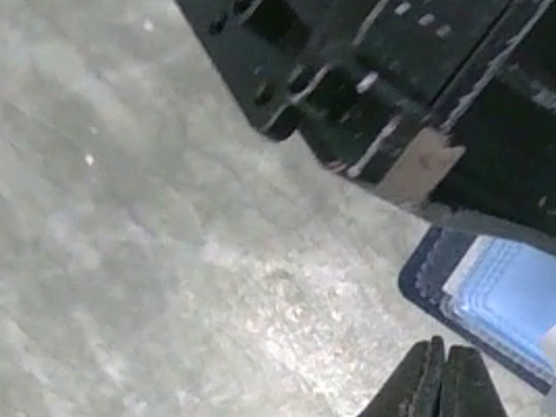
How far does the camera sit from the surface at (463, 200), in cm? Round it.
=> About 14 cm.
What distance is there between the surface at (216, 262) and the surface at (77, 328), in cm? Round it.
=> About 4 cm.
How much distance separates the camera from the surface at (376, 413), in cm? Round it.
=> About 11 cm.
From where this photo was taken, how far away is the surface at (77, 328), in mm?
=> About 238 mm.
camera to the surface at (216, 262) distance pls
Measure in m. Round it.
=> About 0.22 m.
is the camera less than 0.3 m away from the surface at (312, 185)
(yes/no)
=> Yes.
